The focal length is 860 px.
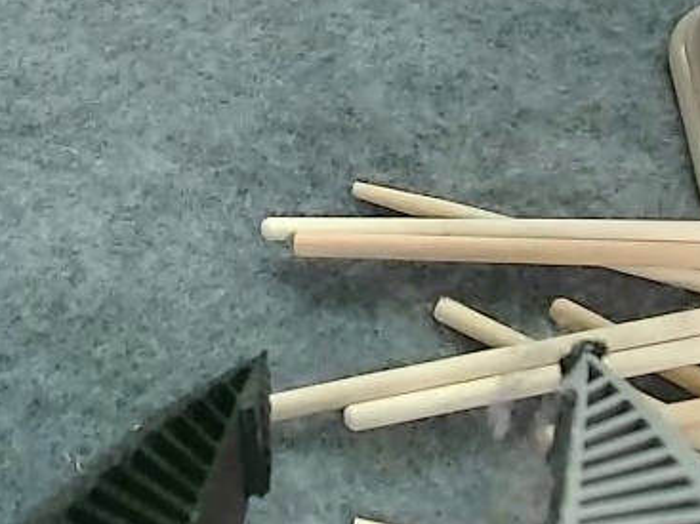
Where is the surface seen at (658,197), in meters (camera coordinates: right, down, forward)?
(0.072, -0.015, 0.207)

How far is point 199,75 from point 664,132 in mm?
118

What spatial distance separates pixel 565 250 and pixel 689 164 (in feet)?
0.155

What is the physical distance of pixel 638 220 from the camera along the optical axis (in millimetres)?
205

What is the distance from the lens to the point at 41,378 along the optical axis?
18.7cm

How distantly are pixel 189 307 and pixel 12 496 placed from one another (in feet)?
0.178

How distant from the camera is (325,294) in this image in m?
0.196

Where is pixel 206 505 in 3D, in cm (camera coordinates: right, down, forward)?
(-1.7, 2.9, 10.1)

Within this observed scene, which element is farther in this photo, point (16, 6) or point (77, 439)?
point (16, 6)

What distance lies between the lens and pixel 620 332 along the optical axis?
18.1cm

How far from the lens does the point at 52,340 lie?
0.191 m

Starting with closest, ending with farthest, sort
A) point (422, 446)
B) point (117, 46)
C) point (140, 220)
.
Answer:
point (422, 446) → point (140, 220) → point (117, 46)

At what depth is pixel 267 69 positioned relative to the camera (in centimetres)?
22.5

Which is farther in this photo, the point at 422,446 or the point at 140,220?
the point at 140,220

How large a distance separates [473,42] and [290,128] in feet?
0.178

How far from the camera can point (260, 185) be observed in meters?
0.209

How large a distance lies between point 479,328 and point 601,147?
0.059m

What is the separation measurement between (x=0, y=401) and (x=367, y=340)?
0.267 feet

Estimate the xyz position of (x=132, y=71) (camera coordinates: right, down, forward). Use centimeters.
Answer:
(-5.8, -5.0, 22.5)

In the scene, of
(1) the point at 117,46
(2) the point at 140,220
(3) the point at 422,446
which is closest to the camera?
(3) the point at 422,446

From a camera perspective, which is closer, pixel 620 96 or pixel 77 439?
pixel 77 439

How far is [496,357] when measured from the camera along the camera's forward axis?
0.180 meters

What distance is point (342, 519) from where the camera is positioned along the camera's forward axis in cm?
17.4
